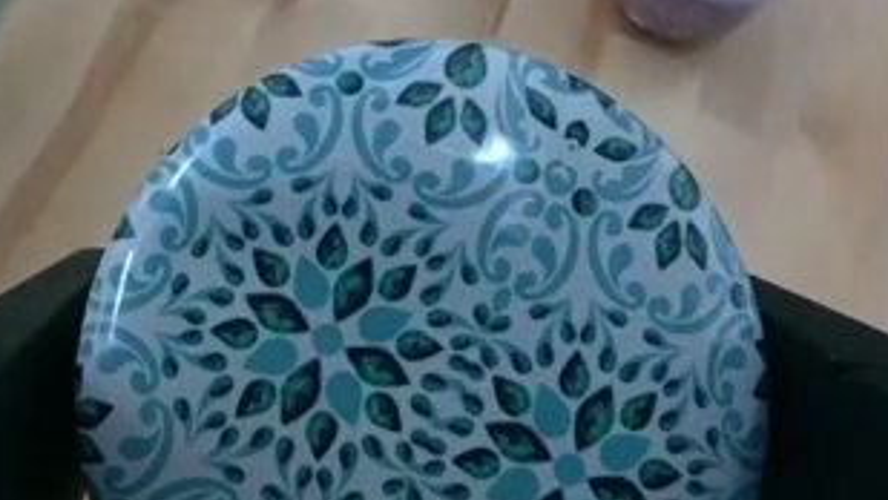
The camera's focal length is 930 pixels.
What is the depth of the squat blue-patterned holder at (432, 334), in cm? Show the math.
Actual size ~ 6.1 cm
Opposite edges: (79, 339), (762, 339)
Size in the image = 762 - 79 = 683 px
Distance = focal length * actual size / size in the image = 930 * 6.1 / 683 = 8.3 cm
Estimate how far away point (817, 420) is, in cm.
7.9
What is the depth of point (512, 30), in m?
0.387
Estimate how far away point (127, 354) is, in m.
0.078
